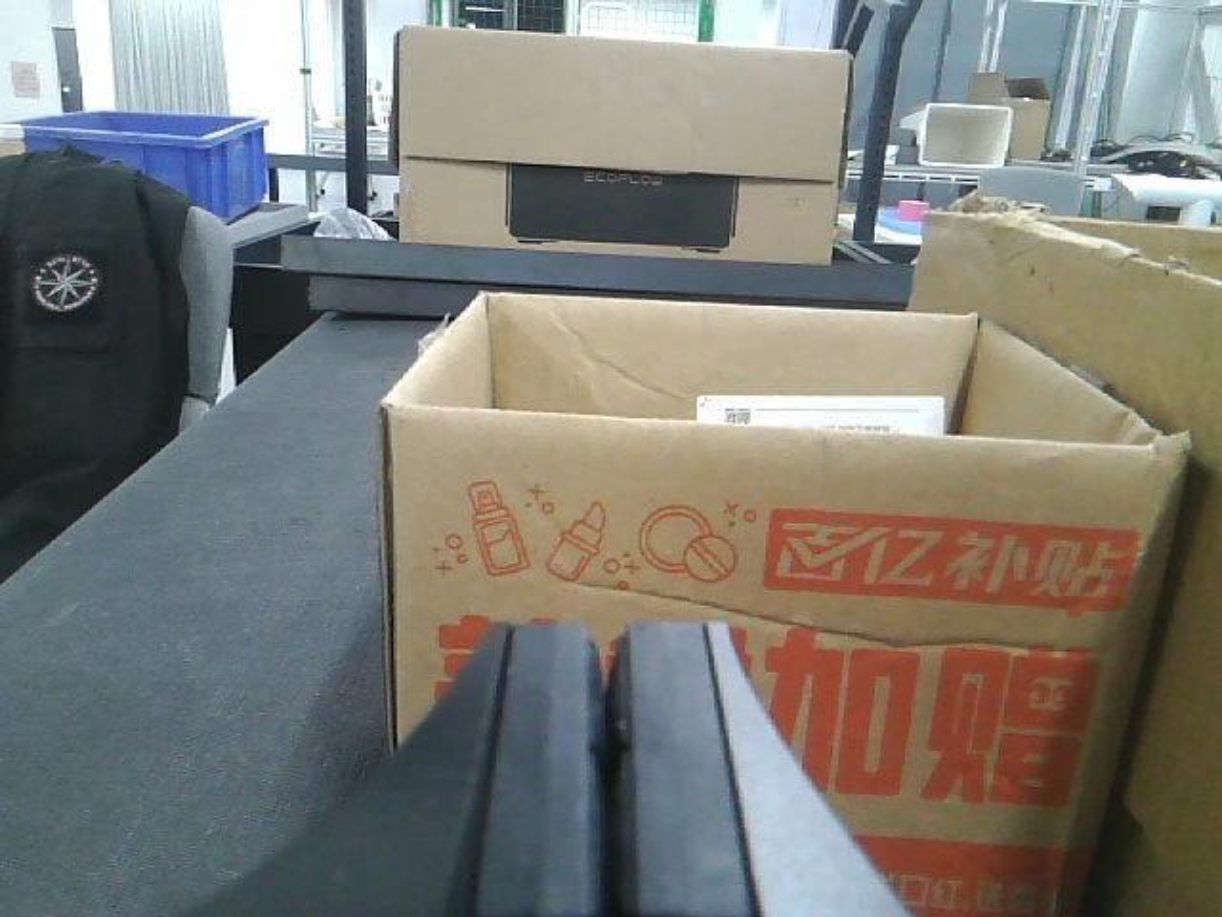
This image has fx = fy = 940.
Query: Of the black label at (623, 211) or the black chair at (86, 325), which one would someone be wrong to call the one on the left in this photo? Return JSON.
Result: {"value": "the black label"}
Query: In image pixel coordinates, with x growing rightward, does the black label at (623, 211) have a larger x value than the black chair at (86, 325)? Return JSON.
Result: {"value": "yes"}
